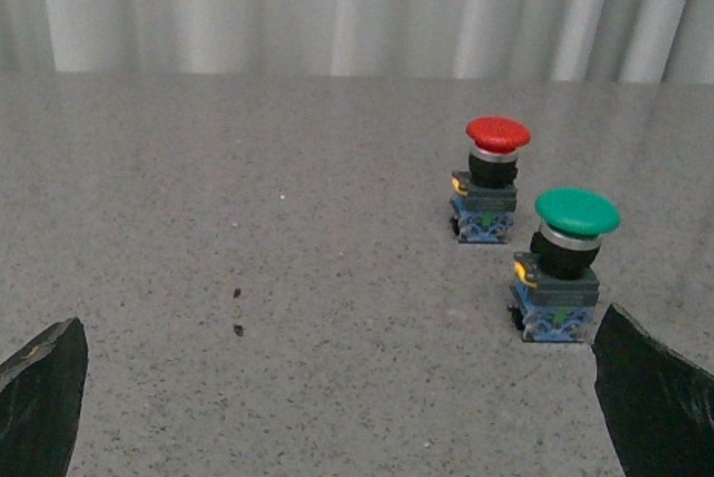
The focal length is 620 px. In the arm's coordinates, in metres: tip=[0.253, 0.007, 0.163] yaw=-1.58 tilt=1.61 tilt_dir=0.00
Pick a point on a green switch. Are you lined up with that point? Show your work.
Green switch: at (568, 269)
Spot straight below the gripper: below the picture
Gap right in the picture ≈ 0.138 m
Gap up in the picture ≈ 0.173 m
Picture right, in the arm's axes = (cos(yaw), sin(yaw)) = (cos(-1.58), sin(-1.58)) = (-0.009, -1.000)
Picture up, in the arm's axes = (-sin(yaw), cos(yaw)) = (1.000, -0.009)
Move = gap right × picture right + gap up × picture up = 0.138 × (-0.009, -1.000) + 0.173 × (1.000, -0.009) = (0.172, -0.140) m
New position = tip + move = (0.253, 0.007) + (0.172, -0.140) = (0.425, -0.133) m
Distance to move = √(0.172² + (-0.140)²) = 0.222 m
Lined up (within 0.02 m)? 0.222 ≥ 0.02, so no
